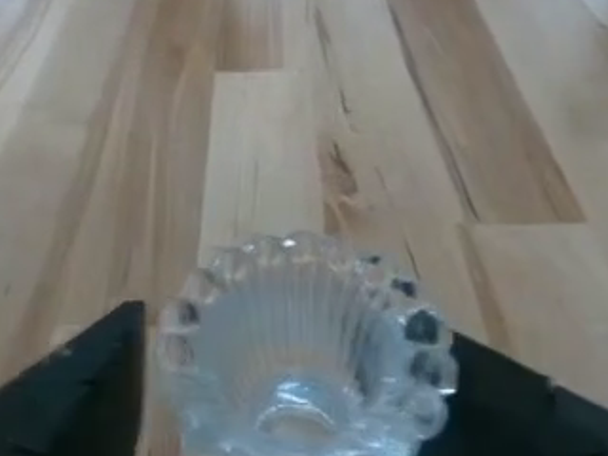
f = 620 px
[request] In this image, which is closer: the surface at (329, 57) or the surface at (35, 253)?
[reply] the surface at (35, 253)
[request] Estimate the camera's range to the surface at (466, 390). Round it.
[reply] approximately 8 cm
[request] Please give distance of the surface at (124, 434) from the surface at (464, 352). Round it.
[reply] approximately 5 cm
